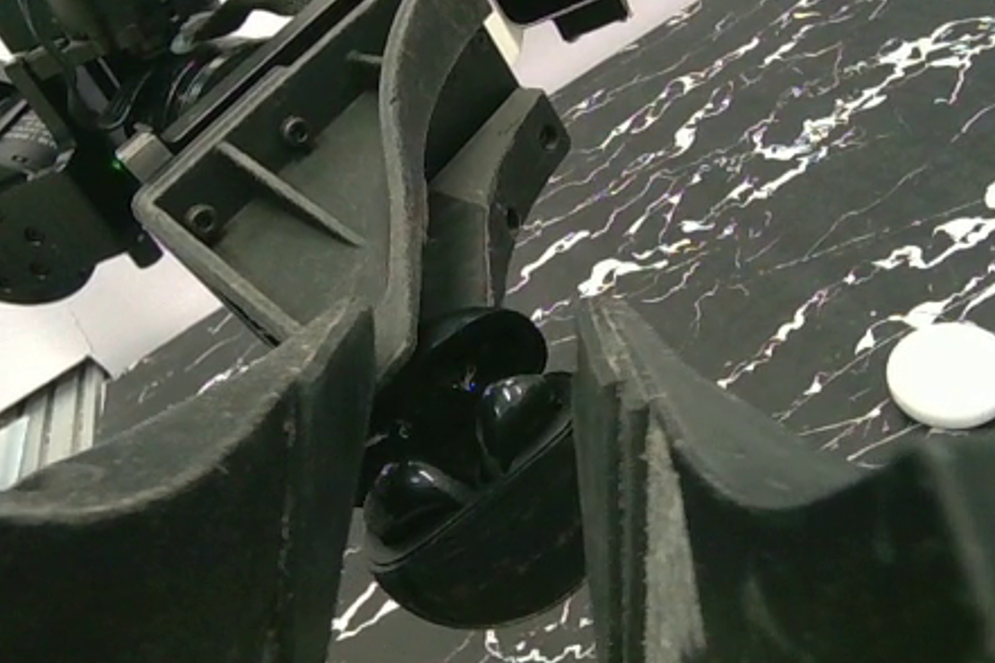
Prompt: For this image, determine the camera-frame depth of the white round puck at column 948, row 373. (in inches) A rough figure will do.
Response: 14 in

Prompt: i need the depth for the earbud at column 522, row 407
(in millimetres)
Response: 147 mm

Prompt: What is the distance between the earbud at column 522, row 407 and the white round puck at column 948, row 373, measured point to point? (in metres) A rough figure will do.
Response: 0.28 m

